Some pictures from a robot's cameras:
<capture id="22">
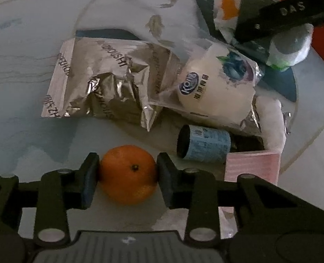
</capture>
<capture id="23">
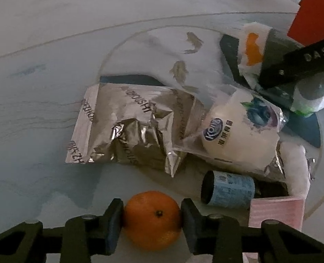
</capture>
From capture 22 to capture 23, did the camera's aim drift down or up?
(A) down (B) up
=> B
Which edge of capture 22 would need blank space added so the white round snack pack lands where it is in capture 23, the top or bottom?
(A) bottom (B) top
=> B
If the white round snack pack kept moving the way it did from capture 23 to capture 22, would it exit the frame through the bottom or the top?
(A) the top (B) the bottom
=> A
